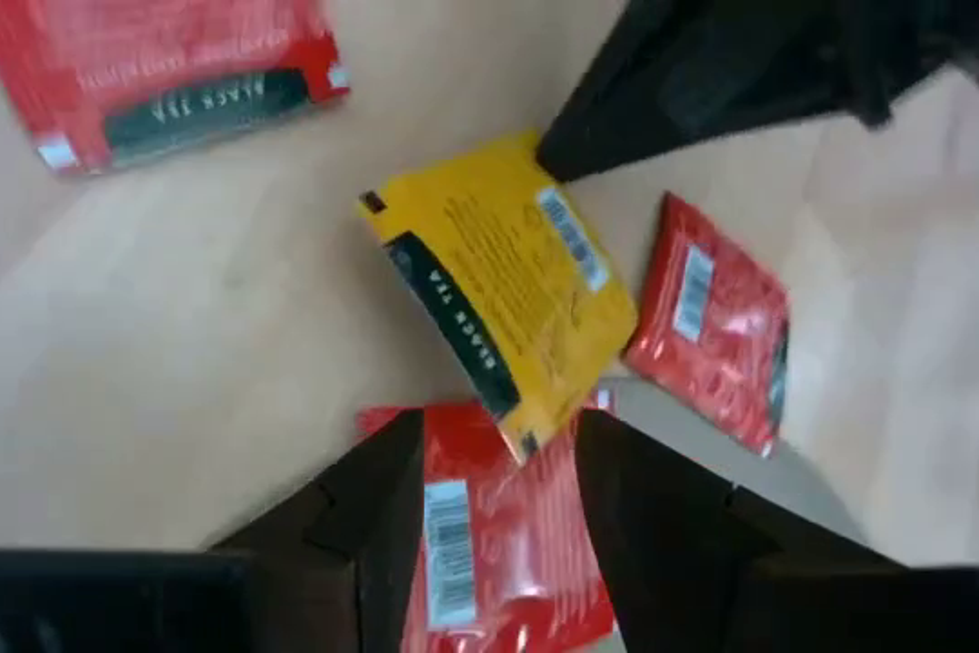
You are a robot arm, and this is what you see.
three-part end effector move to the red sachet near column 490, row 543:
Right by 0.4 cm, then down by 3.9 cm, then forward by 1.7 cm.
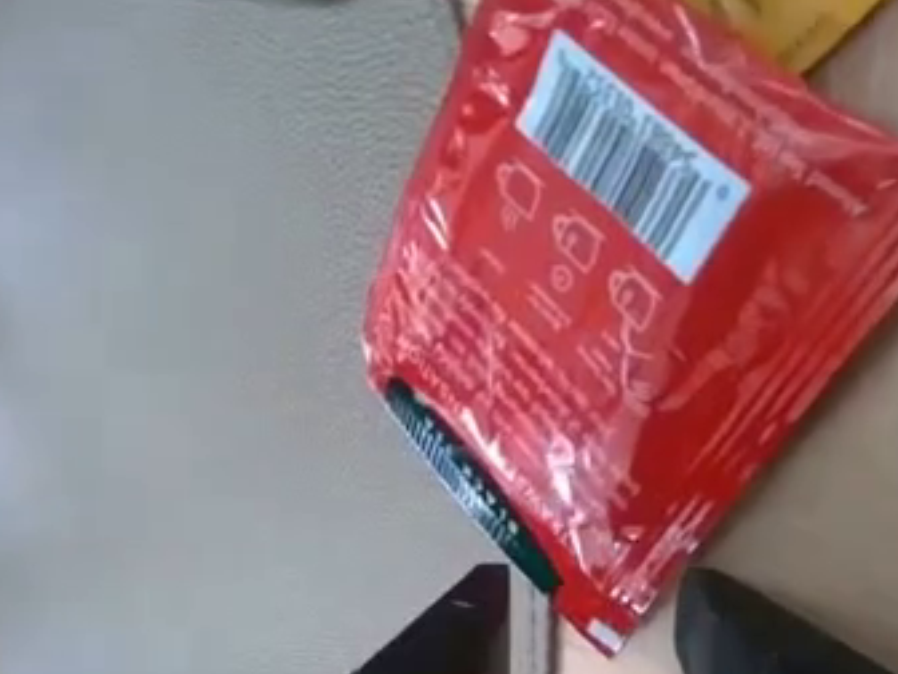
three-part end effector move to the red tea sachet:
Right by 0.1 cm, then up by 4.2 cm, then back by 0.6 cm.
